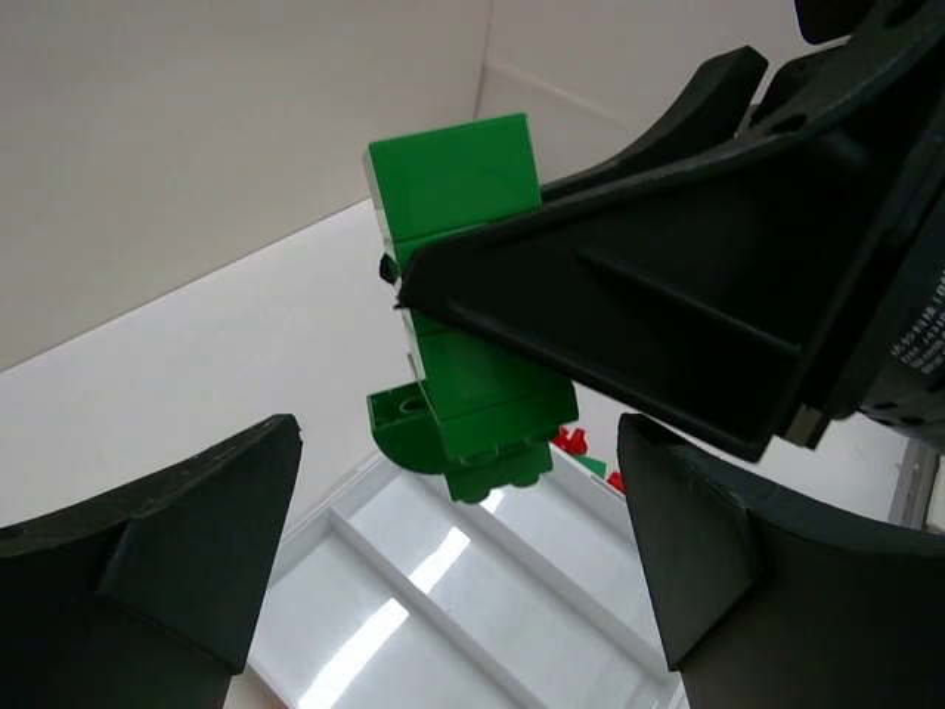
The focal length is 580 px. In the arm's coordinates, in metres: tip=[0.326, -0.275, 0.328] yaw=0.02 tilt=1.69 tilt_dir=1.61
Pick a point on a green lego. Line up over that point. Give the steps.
Green lego: pixel (483, 412)
Where the gripper would land: (454, 425)
Offset right in the image: about 0.005 m
Offset up in the image: about -0.008 m, after correcting for the viewing angle (in raw pixels, the point is above the landing spot)
Image right, in the arm's axes = (cos(yaw), sin(yaw)) = (cos(0.02), sin(0.02)) = (1.000, 0.020)
Image up, in the arm's axes = (-sin(yaw), cos(yaw)) = (-0.020, 1.000)
Move = offset right * image right + offset up * image up = 0.005 * (1.000, 0.020) + (-0.008) * (-0.020, 1.000) = (0.005, -0.008) m
New position = tip + move = (0.326, -0.275) + (0.005, -0.008) = (0.331, -0.283) m
Length of the move = sqrt(0.005^2 + (-0.008)^2) = 0.009 m
Already lined up (within 0.02 m)? 0.009 < 0.02, so yes
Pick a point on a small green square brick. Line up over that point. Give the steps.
Small green square brick: pixel (454, 177)
Where the gripper would land: (454, 425)
Offset right in the image: about -0.008 m
Offset up in the image: about 0.017 m
Image right, in the arm's axes = (cos(yaw), sin(yaw)) = (cos(0.02), sin(0.02)) = (1.000, 0.020)
Image up, in the arm's axes = (-sin(yaw), cos(yaw)) = (-0.020, 1.000)
Move = offset right * image right + offset up * image up = -0.008 * (1.000, 0.020) + 0.017 * (-0.020, 1.000) = (-0.008, 0.017) m
New position = tip + move = (0.326, -0.275) + (-0.008, 0.017) = (0.318, -0.258) m
Length of the move = sqrt((-0.008)^2 + 0.017^2) = 0.019 m
Already lined up (within 0.02 m)? 0.019 < 0.02, so yes
